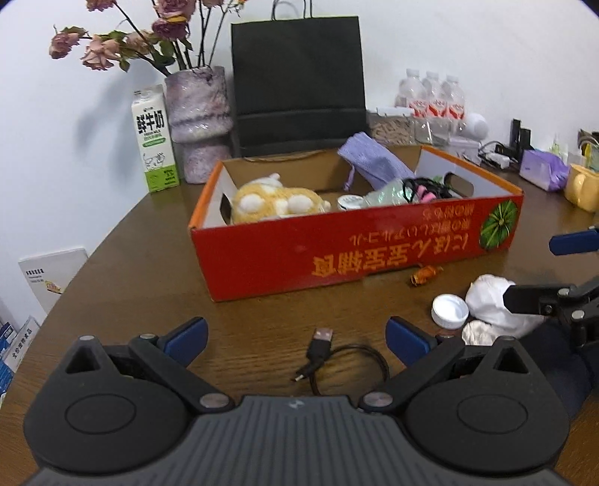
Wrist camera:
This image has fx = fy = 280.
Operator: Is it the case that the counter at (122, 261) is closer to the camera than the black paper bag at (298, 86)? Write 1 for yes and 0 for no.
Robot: 1
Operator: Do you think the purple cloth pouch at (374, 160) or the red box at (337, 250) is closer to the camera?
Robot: red box
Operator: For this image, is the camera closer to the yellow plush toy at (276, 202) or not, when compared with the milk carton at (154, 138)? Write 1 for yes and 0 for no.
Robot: 1
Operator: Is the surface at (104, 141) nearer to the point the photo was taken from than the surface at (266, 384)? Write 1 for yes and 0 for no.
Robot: 0
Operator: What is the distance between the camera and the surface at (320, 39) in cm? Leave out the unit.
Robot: 42.5
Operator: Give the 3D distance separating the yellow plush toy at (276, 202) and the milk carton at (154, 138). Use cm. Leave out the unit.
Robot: 39.4
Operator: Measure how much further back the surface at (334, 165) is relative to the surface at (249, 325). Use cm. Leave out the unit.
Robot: 20.3
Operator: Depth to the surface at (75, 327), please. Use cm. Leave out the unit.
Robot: 20.6
